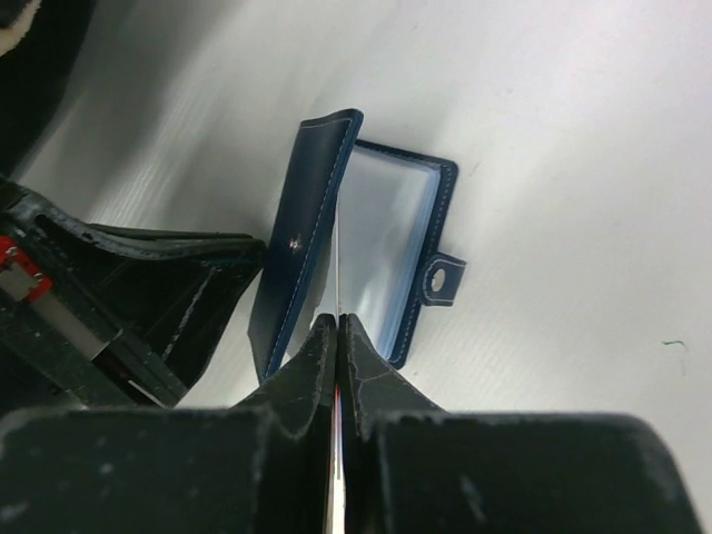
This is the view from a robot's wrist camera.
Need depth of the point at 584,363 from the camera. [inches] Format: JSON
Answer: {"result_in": 9.0}
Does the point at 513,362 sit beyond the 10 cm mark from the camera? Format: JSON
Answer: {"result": true}
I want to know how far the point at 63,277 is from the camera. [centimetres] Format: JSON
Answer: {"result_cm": 13.4}
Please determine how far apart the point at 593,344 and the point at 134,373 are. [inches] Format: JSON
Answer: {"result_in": 7.8}
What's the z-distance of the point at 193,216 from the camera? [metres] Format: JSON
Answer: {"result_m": 0.247}
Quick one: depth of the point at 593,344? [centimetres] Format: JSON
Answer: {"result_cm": 22.9}
